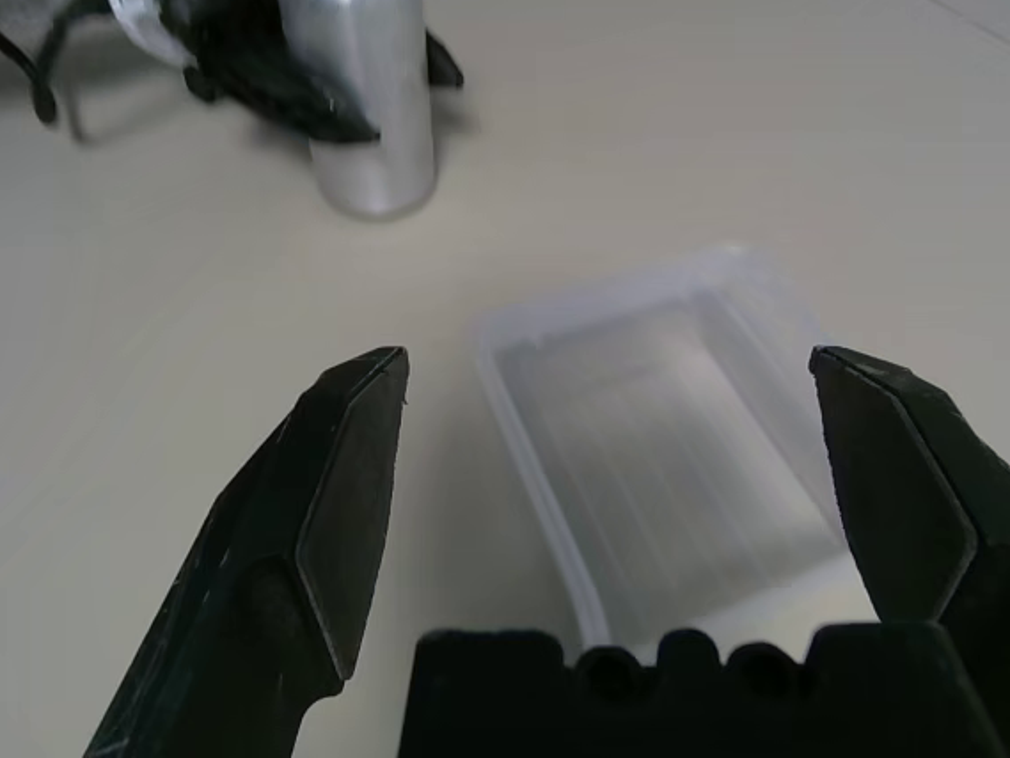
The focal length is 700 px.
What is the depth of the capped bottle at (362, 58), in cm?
27.4
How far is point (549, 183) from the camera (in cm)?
32.9
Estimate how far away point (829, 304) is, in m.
0.282
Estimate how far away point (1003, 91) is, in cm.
39.5
